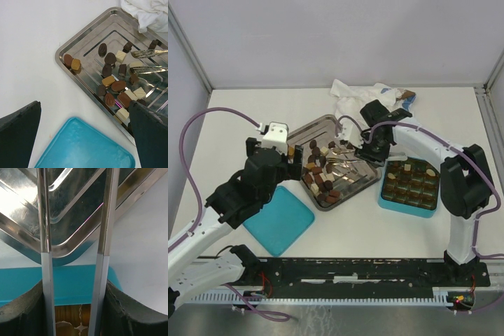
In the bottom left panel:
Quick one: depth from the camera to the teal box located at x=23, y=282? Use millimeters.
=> 193 millimeters
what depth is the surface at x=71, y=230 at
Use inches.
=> 7.9 inches
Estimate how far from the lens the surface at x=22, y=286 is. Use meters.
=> 0.187 meters
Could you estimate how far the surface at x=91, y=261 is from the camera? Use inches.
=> 8.9 inches
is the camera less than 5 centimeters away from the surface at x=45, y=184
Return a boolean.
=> False
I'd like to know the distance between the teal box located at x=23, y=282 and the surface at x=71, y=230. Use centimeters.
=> 7.4 centimeters
